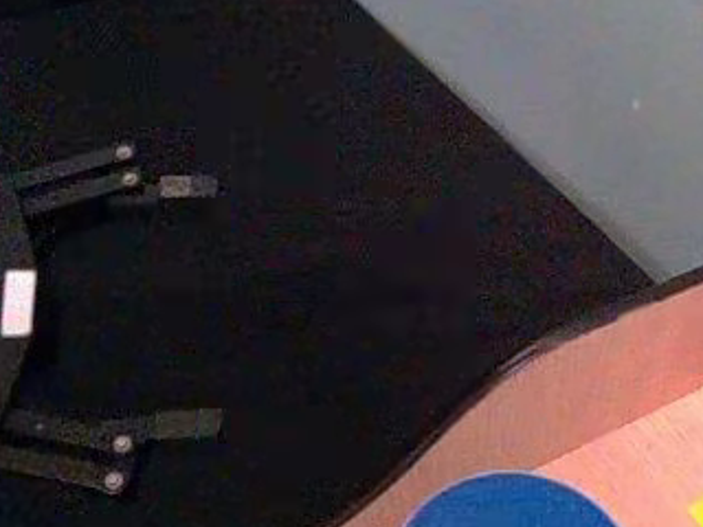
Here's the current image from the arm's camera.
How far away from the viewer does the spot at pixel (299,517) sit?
348 millimeters
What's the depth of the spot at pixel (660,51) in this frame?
379 millimeters
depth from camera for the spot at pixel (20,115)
591 millimeters
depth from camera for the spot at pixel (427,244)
466 millimeters
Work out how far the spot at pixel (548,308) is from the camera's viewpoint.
424 millimeters
